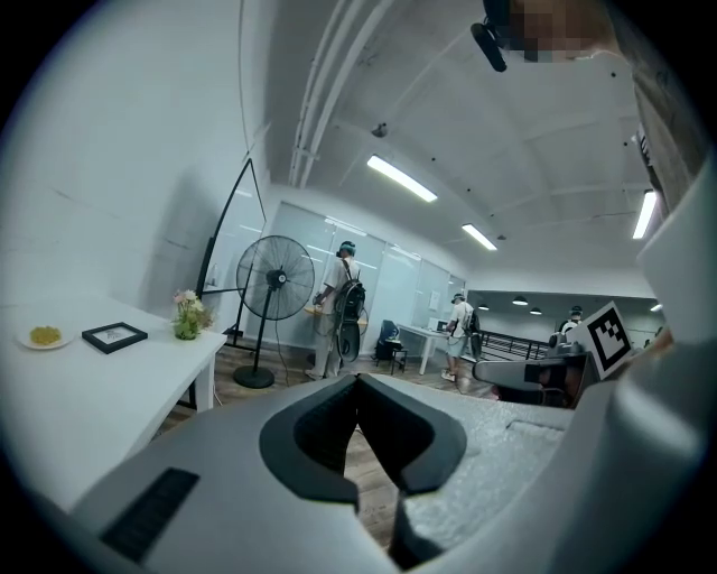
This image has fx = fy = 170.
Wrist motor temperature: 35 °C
**Question:** closest to cam between the standing fan at (276, 280) and the point at (309, 279)? Answer in JSON.
**Answer:** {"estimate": "standing fan at (276, 280)"}

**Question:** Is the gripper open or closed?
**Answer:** The gripper looks closed, with its tips together.

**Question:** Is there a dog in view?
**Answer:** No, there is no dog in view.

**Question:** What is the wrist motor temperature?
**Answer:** The wrist motor temperature is 35 °C.

**Question:** depth of the point at (271, 322)
Measure in feet. Answer in JSON.
**Answer:** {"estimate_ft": 8.9}

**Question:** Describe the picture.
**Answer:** A fisheye view past a gripper shows a bright room with a white table holding a plate, a frame and flowers, a large black fan, and people wearing headsets and backpacks.

